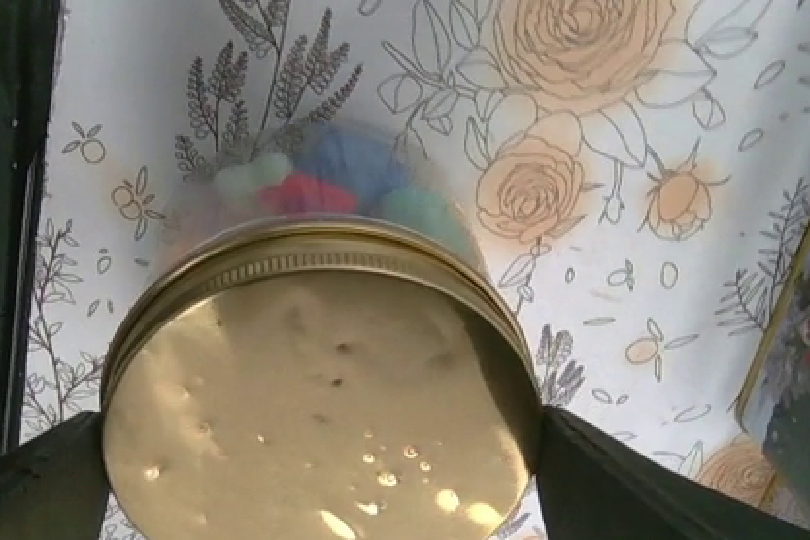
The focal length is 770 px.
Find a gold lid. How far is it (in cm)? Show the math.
Location: (319, 395)
Edge pixels: (103, 411), (537, 411)
Size in the image = 537 - 103 = 434 px
Actual size ≈ 7.7 cm
Depth = focal length · actual size / size in the image = 770 · 7.7 / 434 = 13.7 cm
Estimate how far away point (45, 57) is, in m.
0.17
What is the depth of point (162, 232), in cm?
19.0
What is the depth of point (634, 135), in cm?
18.0
